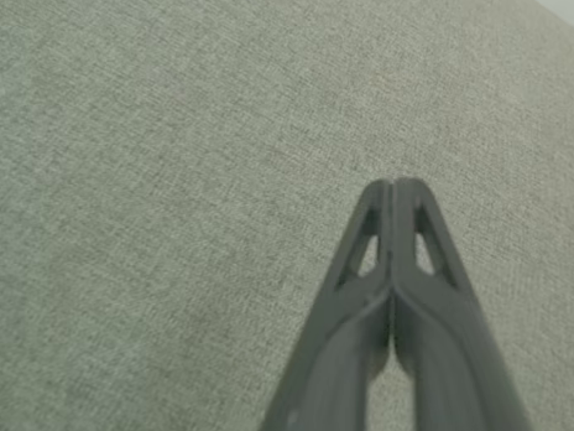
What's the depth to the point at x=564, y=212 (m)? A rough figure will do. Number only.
0.25
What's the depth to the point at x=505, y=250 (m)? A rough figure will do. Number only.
0.22
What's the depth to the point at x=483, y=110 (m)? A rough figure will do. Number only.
0.27
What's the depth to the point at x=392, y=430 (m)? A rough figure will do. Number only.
0.17
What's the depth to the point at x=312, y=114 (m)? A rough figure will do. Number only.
0.22
